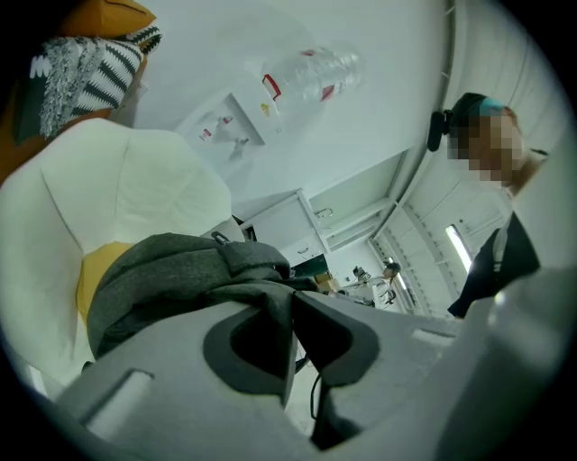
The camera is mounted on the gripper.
(1) From where this photo was taken, how far away is the point at [335, 225]? Use mm. Tell me briefly.
Solution: The point at [335, 225] is at a depth of 2994 mm.
(2) What distance separates the point at [220, 192] from the camera? Use mm. Answer in a sentence.
Solution: As far as I can tell, the point at [220, 192] is 530 mm from the camera.
(3) If you stretched a string from the point at [220, 192] straight to the point at [284, 118], how long would it be? Use mm. Answer in a sentence.
Solution: The distance of the point at [220, 192] from the point at [284, 118] is about 618 mm.
